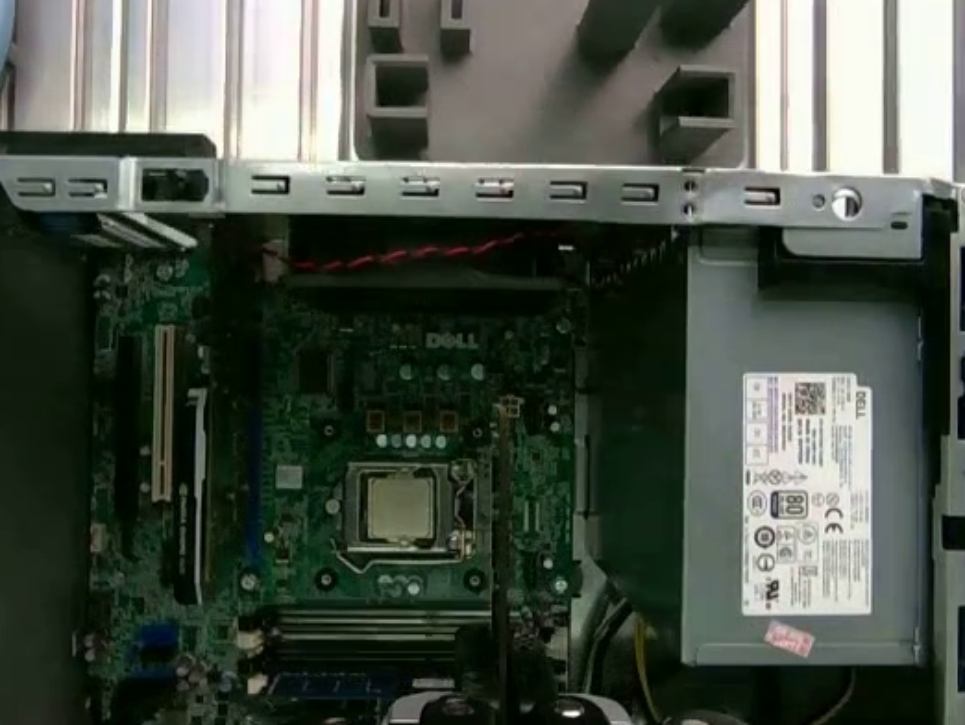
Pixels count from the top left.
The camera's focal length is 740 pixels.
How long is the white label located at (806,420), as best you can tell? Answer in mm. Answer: My estimate is 77 mm.
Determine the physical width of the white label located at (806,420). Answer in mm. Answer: 41 mm
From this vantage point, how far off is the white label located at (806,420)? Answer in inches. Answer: It's 9.2 in away.
